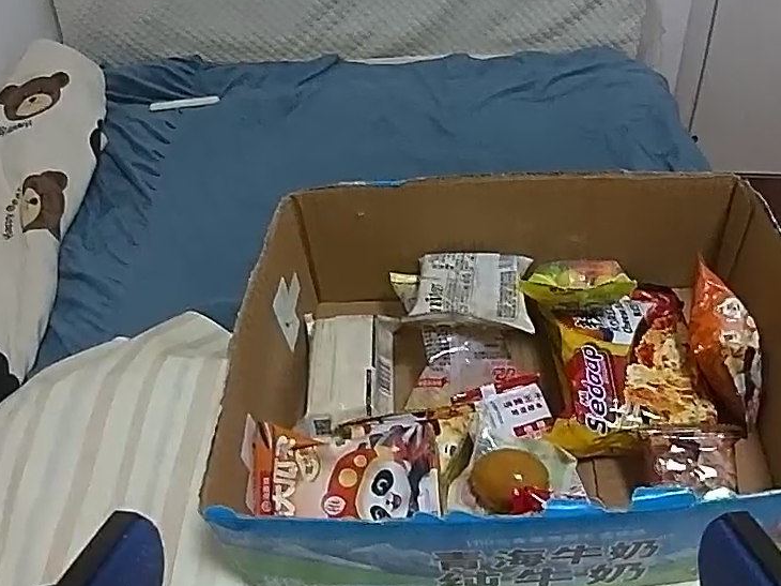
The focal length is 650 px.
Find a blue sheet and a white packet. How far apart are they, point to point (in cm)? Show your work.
Blue sheet: at (425, 123), depth ≈ 127.9 cm
White packet: at (466, 285), depth ≈ 42.3 cm
Gap across the image ≈ 38.6 cm
Depth gap = 127.9 - 42.3 = 85.6 cm
Total distance = sqrt(gap across the image^2 + depth gap^2) = sqrt(38.6^2 + 85.6^2) = 93.9 cm
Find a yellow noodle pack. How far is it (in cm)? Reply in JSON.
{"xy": [592, 390], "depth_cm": 37.9}
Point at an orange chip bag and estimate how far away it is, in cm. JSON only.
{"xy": [728, 337], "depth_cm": 36.9}
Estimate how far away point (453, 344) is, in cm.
41.6
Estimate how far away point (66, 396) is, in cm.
44.0
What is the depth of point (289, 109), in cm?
131.7
